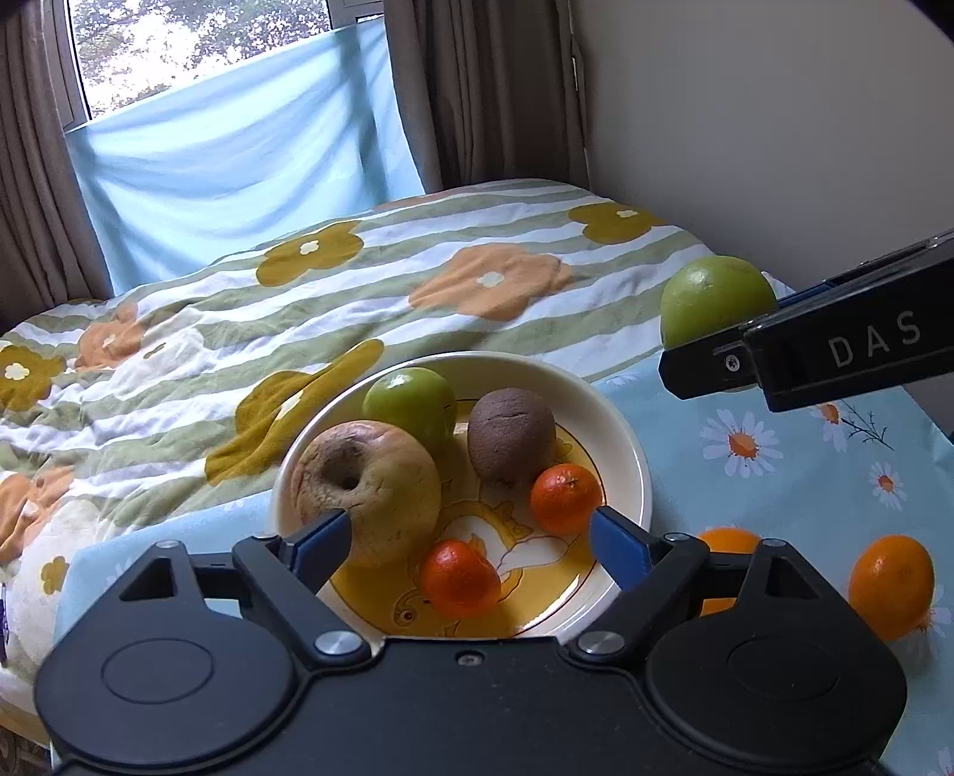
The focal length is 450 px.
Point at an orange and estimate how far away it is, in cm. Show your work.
Pixel: (564, 496)
Edge pixels: (545, 529), (583, 467)
Size in the image = √((583 - 545)² + (529 - 467)²) = 73 px
Real size ≈ 3.6 cm
Depth = focal length × real size / size in the image = 450 × 3.6 / 73 = 22.2 cm
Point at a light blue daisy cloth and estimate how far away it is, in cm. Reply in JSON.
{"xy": [839, 475], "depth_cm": 22.3}
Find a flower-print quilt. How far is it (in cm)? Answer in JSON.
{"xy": [160, 402], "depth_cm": 66.5}
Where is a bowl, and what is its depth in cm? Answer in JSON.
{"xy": [558, 588], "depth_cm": 20.4}
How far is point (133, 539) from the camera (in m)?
0.251
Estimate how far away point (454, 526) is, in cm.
23.6
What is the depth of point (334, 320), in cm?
74.8
